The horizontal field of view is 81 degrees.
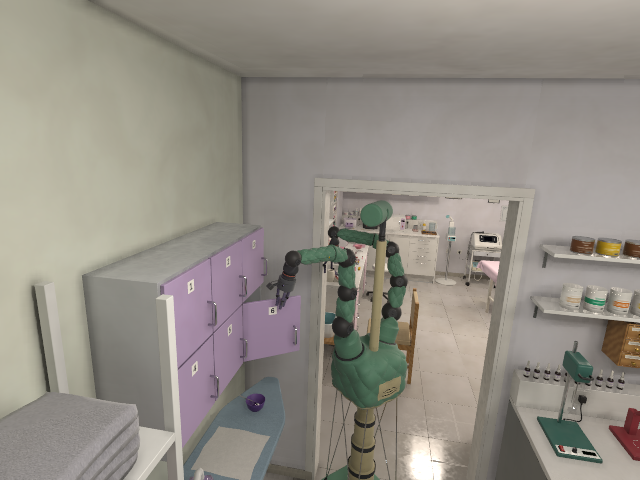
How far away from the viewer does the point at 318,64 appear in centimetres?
176.8

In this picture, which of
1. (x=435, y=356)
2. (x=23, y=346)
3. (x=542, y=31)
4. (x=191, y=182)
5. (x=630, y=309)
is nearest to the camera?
(x=23, y=346)

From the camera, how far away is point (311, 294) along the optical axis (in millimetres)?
2369

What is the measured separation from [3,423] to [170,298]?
0.411m

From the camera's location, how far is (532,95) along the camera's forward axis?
1.911m

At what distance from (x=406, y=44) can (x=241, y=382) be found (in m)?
2.226

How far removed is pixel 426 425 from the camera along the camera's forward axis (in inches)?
129.41

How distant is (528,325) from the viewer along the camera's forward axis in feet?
7.133

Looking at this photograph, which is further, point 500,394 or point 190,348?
point 500,394

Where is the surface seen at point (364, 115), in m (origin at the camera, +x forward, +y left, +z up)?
(2.082, -0.247, 0.690)

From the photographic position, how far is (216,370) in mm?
1496

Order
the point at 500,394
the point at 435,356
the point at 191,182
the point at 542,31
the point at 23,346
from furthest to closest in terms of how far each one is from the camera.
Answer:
the point at 435,356 > the point at 500,394 > the point at 191,182 > the point at 542,31 > the point at 23,346

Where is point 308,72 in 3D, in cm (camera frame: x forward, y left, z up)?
(196.1, 6.0, 87.4)

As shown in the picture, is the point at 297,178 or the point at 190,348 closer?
the point at 190,348

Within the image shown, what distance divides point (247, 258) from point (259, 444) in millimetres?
937

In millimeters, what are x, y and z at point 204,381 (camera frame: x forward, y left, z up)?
(1397, 430, -526)

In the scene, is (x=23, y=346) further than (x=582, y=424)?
No

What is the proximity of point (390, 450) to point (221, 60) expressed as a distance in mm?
2988

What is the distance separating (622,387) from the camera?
207.2 cm

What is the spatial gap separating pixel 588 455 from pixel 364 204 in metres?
5.828

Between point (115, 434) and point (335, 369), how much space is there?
1.458m

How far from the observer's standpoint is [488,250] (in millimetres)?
6672

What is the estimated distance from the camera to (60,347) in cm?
101.7
